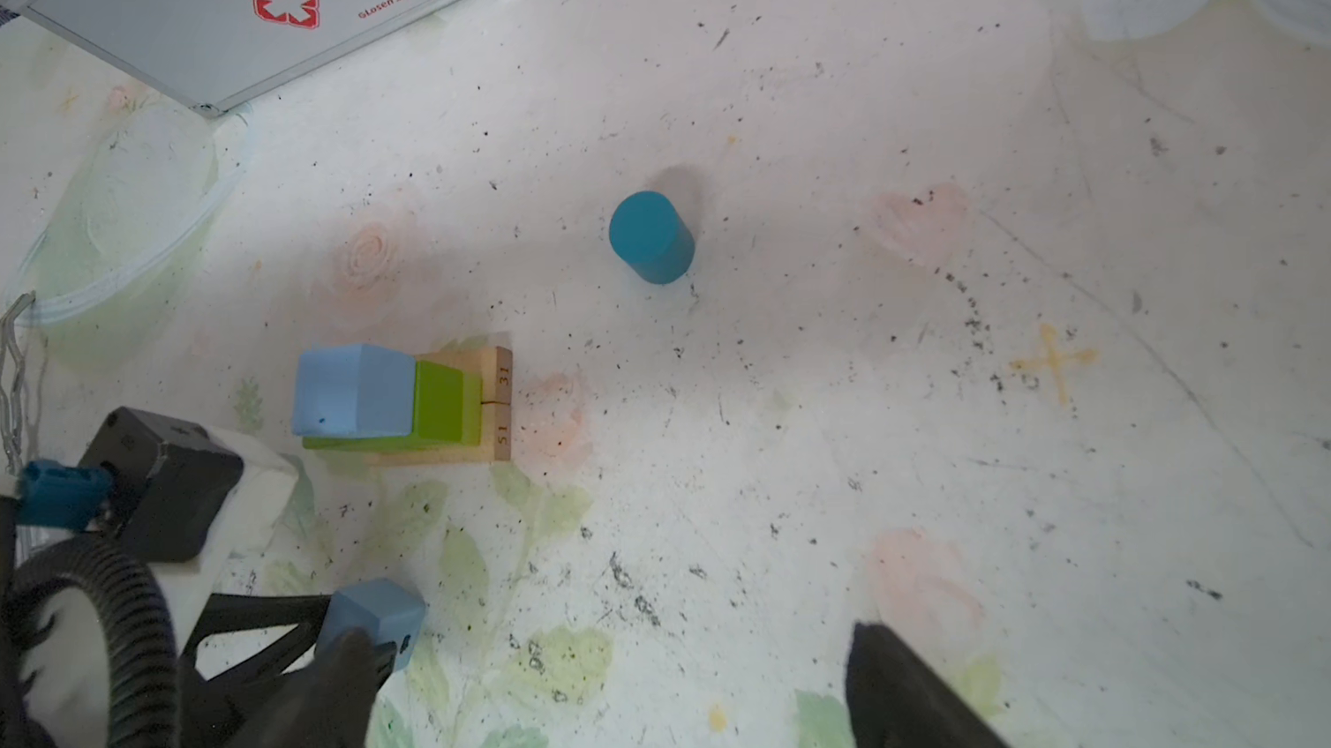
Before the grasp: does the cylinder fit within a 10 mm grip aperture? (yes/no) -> No
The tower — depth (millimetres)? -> 228
